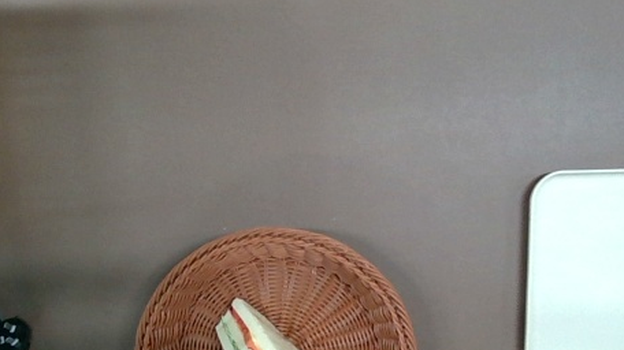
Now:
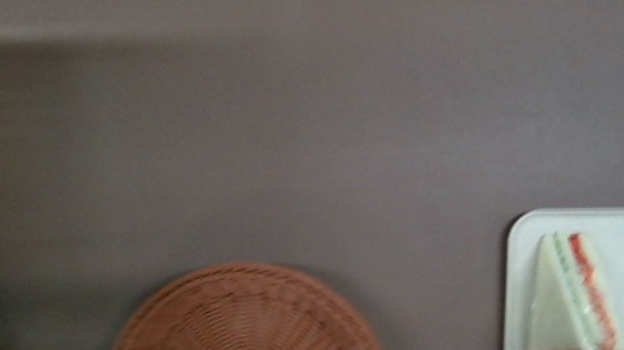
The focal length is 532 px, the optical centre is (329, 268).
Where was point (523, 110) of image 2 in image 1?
[546, 69]
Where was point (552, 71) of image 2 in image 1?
[575, 29]
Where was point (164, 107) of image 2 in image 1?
[186, 72]
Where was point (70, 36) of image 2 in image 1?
[87, 0]
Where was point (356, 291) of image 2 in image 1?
[380, 255]
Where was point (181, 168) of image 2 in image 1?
[204, 134]
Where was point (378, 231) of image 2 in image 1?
[402, 194]
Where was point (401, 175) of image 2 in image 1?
[424, 137]
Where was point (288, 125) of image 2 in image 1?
[310, 88]
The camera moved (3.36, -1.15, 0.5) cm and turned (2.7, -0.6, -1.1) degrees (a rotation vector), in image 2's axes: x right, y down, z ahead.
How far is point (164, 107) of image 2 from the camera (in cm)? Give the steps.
Match in image 1: (186, 72)
Lens distortion: small
Without the rotation = (186, 72) rotated by (-2.7, 0.6, 1.1) degrees = (198, 98)
Parallax in x = 198 - 164 = 34 px
Pixels from centre = 198 - 329 = -131 px
Depth = (focal length × move right - pixels from centre × move ahead) / parallax = (532 × 3.36 - (-131) × 0.5) / 34 = (1787.52 - (-65.5)) / 34 = 1853.02 / 34 = 54.5 cm
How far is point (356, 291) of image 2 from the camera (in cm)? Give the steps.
Match in image 1: (380, 255)
Lens distortion: small
Without the rotation = (380, 255) rotated by (-2.7, 0.6, 1.1) degrees = (386, 281)
Parallax in x = 386 - 356 = 30 px
Pixels from centre = 386 - 329 = 57 px
Depth = (focal length × move right - pixels from centre × move ahead) / parallax = (532 × 3.36 - 57 × 0.5) / 30 = (1787.52 - 28.5) / 30 = 1759.02 / 30 = 58.6 cm
